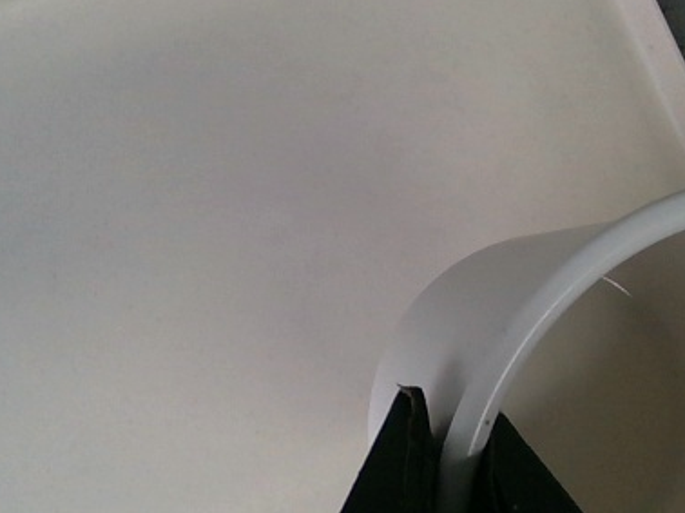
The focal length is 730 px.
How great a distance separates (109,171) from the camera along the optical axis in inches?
9.52

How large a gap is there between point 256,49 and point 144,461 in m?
0.141

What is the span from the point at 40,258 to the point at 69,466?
67 mm

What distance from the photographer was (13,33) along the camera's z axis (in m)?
0.246

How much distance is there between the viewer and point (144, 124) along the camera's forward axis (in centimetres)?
24.5

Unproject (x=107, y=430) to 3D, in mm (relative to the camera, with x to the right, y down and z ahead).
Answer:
(-74, 55, 229)

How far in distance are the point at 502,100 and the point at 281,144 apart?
0.079 metres

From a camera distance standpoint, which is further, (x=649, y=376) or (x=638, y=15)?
(x=638, y=15)

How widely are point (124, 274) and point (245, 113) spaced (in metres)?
0.067

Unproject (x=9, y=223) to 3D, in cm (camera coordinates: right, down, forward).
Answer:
(-10.8, -1.1, 23.8)

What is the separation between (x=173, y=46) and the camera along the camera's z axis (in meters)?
0.249

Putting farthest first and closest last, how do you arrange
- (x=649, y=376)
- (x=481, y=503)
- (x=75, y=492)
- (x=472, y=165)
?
(x=472, y=165) > (x=75, y=492) > (x=649, y=376) > (x=481, y=503)

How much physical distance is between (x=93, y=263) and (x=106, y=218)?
15 mm

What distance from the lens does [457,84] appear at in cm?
25.2

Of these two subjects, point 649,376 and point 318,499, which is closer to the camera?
point 649,376

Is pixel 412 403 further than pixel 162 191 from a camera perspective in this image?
No

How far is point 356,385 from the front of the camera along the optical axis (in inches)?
9.25

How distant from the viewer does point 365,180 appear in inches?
9.66

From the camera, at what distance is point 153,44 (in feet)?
0.815

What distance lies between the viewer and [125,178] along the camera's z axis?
0.242 meters

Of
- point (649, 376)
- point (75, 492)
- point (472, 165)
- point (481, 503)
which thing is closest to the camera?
point (481, 503)

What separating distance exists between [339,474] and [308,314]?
0.052m

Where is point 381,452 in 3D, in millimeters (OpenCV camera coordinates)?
(5, 23, 85)
